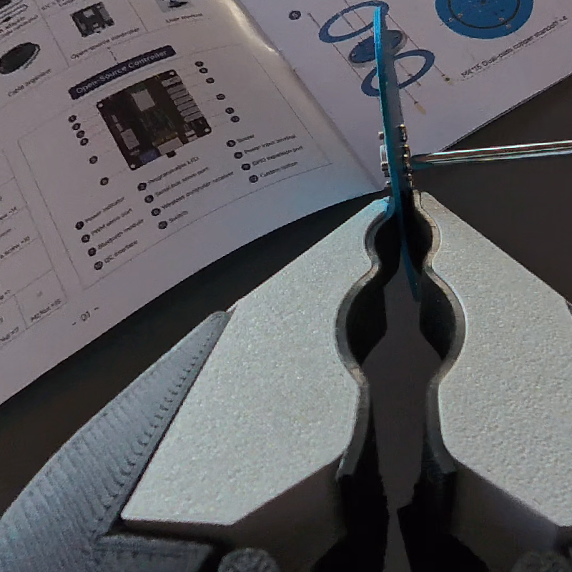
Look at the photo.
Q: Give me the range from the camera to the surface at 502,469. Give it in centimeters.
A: 6.7 cm.
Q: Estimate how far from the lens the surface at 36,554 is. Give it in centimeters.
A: 7.1 cm.
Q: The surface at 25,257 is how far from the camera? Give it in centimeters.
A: 21.3 cm.
